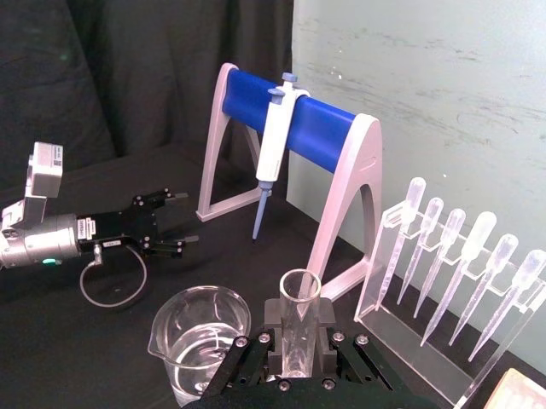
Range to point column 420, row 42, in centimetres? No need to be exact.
66 centimetres
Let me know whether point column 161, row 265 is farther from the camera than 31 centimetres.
yes
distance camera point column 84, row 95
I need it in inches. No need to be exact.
28 inches
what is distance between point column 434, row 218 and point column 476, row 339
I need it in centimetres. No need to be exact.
23 centimetres
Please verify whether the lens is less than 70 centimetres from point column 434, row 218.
yes
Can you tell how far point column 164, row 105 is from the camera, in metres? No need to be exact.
0.85 metres
